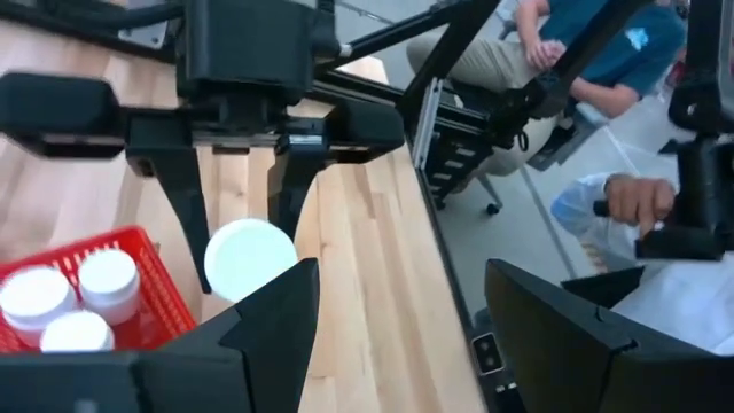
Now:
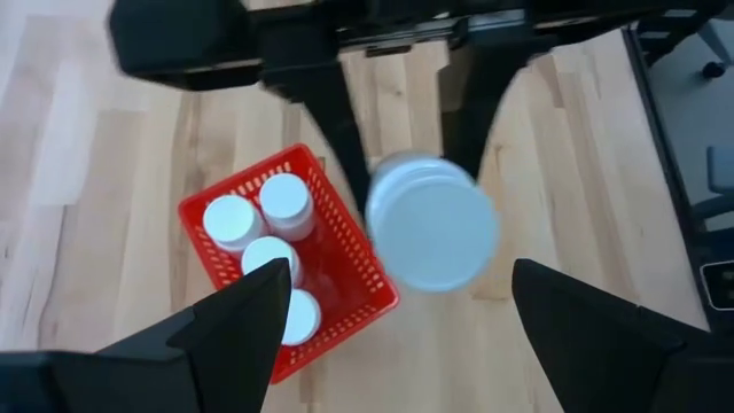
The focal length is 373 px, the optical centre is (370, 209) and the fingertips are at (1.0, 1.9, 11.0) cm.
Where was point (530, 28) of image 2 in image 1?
[327, 147]
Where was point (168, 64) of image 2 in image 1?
[45, 127]
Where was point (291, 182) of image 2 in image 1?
[119, 258]
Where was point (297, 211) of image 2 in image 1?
[121, 286]
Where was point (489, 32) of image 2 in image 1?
[299, 146]
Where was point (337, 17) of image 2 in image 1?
[194, 121]
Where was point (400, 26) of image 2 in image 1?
[240, 133]
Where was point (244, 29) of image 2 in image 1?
[116, 117]
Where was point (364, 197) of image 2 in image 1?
[202, 252]
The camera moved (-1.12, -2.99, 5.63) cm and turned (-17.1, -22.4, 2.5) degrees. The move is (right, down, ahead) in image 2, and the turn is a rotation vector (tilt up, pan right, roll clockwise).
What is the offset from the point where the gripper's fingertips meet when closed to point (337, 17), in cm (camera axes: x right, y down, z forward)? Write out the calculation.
Same point in image 1: (194, 121)
Lens distortion: small, but the parallax is too slight for a reliable depth
Depth by eye ≈ 12.6 cm
Right of the camera = (x - centre x) × depth / focal length = (337 - 370) × 12.6 / 373 = -1.1 cm
Down from the camera = (y - centre y) × depth / focal length = (17 - 209) × 12.6 / 373 = -6.5 cm
Offset = (right, down, depth) - fingertips = (-1.1, -6.5, 12.6) - (1.0, 1.9, 11.0) = (-2.1, -8.4, 1.6) cm
Would the fingertips close on that exact spot? no
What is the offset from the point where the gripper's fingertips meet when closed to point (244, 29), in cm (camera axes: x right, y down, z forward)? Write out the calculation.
Same point in image 1: (116, 117)
Lens distortion: small, but the parallax is too slight for a reliable depth
Depth by eye ≈ 12.2 cm
Right of the camera = (x - centre x) × depth / focal length = (244 - 370) × 12.2 / 373 = -4.1 cm
Down from the camera = (y - centre y) × depth / focal length = (29 - 209) × 12.2 / 373 = -5.9 cm
Offset = (right, down, depth) - fingertips = (-4.1, -5.9, 12.2) - (1.0, 1.9, 11.0) = (-5.1, -7.8, 1.2) cm
Would the fingertips close on that exact spot? no
